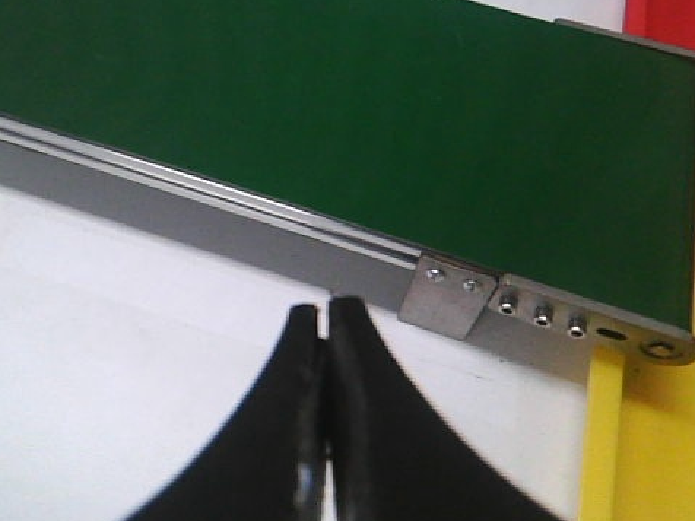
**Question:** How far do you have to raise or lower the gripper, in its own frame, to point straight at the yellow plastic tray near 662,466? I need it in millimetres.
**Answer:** 167 down

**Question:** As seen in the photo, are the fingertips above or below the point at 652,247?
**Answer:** Below

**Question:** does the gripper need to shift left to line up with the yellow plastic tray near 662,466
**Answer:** No

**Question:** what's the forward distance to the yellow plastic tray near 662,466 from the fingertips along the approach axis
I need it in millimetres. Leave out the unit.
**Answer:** 155

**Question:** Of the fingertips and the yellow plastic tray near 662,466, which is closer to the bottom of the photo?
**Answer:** The yellow plastic tray near 662,466

